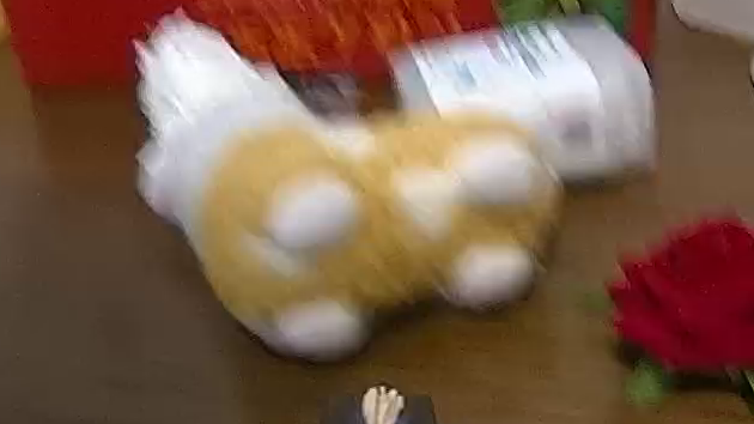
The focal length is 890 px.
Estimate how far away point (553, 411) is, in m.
0.225
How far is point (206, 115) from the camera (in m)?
0.295
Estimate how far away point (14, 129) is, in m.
0.426
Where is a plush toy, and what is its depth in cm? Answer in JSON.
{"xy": [317, 226], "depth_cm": 22.2}
